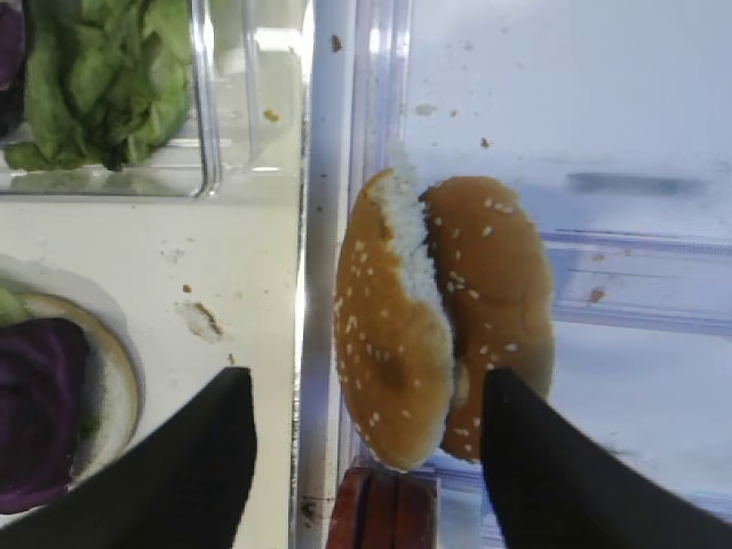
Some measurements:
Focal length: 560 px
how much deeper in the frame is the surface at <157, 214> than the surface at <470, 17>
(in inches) 1.4 inches.
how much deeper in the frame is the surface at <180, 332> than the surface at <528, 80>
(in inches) 1.8 inches.
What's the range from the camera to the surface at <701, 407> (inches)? 8.8 inches.
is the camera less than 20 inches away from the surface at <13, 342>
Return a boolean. True
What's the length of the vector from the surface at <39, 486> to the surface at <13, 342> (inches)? 2.6 inches.
